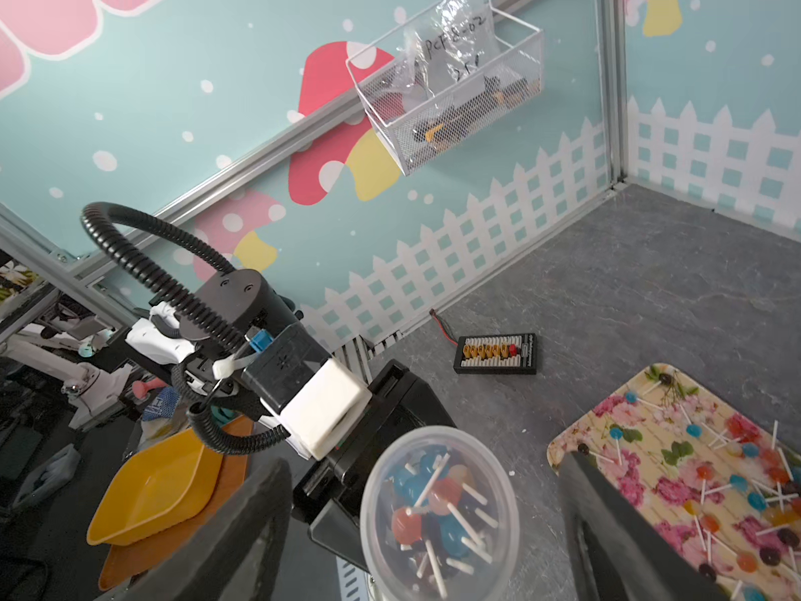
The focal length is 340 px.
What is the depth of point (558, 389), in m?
0.571
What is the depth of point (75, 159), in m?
0.539
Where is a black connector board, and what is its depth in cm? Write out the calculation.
Location: (500, 353)
Edges: (455, 353), (536, 353)
Span in pixels = 536 - 455 = 81 px
Real span ≈ 15.1 cm
Depth = focal length · real span / span in pixels = 340 · 15.1 / 81 = 63.4 cm
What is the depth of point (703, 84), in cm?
60.5
